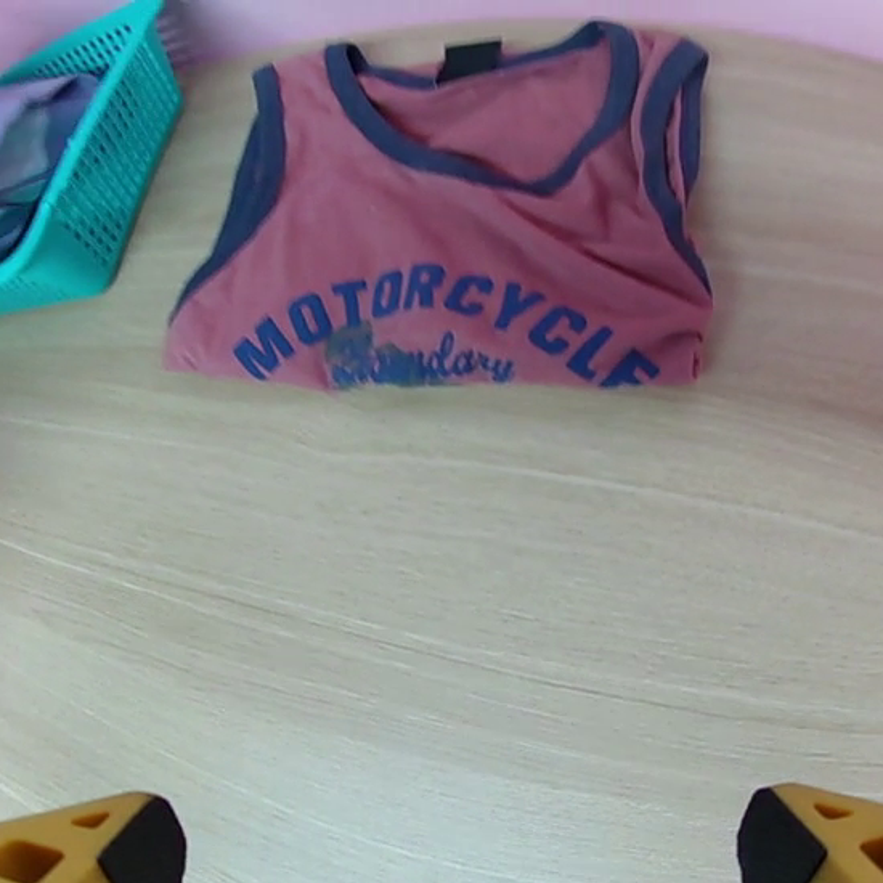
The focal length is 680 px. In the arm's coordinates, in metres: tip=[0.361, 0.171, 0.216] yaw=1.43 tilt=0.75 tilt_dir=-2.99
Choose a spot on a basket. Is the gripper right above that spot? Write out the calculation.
Basket: pixel (66, 259)
Where the gripper would land: (578, 721)
Gap right in the image ≈ -0.299 m
Gap up in the image ≈ 0.269 m
Image right, in the arm's axes = (cos(yaw), sin(yaw)) = (cos(1.43), sin(1.43)) = (0.140, 0.990)
Image up, in the arm's axes = (-sin(yaw), cos(yaw)) = (-0.990, 0.140)
Move = gap right · image right + gap up · image up = -0.299 · (0.140, 0.990) + 0.269 · (-0.990, 0.140) = (-0.308, -0.258) m
Target = tip + move = (0.361, 0.171) + (-0.308, -0.258) = (0.053, -0.087) m
Length of the move = √((-0.308)² + (-0.258)²) = 0.402 m
Lined up (within 0.02 m)? 0.402 ≥ 0.02, so no
